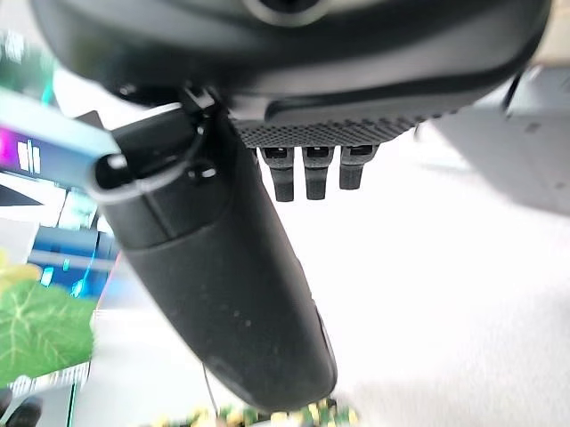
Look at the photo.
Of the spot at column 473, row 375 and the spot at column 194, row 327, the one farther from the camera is the spot at column 473, row 375.
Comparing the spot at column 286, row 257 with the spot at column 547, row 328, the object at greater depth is the spot at column 547, row 328.
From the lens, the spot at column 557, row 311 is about 19.2 inches away.
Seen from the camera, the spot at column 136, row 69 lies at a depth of 1.8 inches.
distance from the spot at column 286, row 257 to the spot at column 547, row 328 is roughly 26.2 inches
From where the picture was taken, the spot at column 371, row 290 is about 30.4 inches away.
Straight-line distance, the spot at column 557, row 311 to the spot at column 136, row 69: 28.2 inches.
